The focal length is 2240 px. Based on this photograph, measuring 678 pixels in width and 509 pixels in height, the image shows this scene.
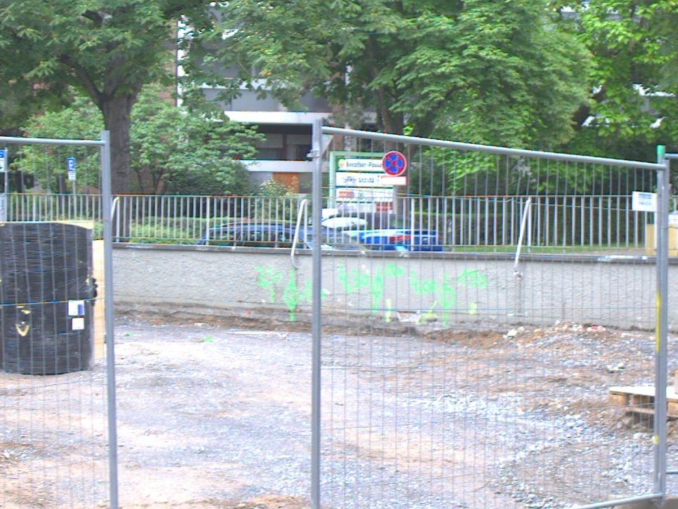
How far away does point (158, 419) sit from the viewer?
18.0 m

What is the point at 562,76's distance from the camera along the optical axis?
5637cm

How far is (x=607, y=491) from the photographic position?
13749 mm

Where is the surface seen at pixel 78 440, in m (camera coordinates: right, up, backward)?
(-1.93, -1.37, -16.55)

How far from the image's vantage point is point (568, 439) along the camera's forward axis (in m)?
16.7

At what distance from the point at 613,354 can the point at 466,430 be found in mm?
7617

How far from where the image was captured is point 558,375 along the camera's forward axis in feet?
70.7

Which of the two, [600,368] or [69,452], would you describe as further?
[600,368]

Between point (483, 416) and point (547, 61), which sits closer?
point (483, 416)

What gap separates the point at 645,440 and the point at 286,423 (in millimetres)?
2915

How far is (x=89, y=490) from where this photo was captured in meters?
13.5

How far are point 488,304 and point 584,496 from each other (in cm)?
1613

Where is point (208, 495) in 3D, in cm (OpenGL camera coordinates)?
(-79, -144, -1345)

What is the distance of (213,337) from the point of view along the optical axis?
91.8ft

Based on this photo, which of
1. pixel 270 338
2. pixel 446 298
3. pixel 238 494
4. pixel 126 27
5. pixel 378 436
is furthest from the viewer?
pixel 126 27

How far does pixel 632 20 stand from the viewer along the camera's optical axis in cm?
6520

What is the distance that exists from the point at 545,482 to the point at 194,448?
9.50ft

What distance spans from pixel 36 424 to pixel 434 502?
4886 millimetres

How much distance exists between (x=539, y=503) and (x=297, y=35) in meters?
24.0

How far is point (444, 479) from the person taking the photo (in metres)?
14.3

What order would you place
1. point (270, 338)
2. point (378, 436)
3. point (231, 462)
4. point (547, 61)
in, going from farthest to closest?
point (547, 61) > point (270, 338) > point (378, 436) > point (231, 462)

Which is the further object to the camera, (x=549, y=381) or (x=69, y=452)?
(x=549, y=381)

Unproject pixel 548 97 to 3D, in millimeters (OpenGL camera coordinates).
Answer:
(5190, 3853, -55839)
